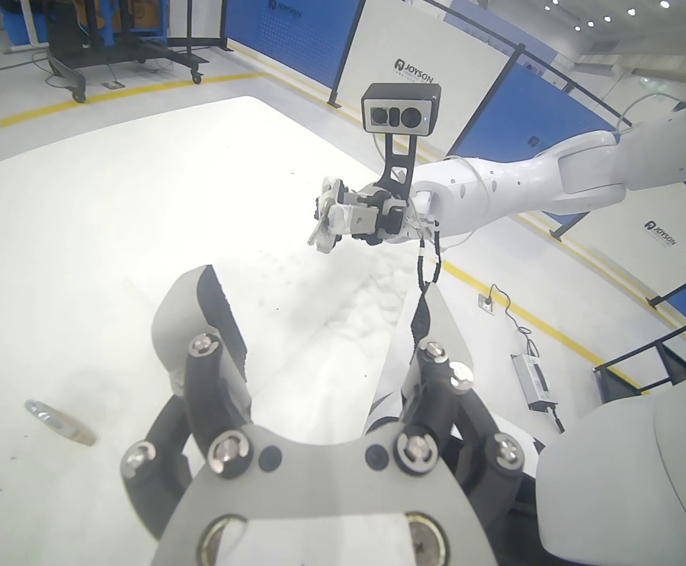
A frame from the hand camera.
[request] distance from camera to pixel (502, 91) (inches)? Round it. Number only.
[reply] 89
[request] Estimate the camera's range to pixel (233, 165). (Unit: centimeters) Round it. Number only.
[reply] 48
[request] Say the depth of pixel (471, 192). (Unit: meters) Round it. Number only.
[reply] 0.34
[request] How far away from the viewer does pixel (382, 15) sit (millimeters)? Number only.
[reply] 2272
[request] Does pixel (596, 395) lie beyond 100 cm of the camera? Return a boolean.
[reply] true
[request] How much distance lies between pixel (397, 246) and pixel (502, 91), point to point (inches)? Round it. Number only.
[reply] 113
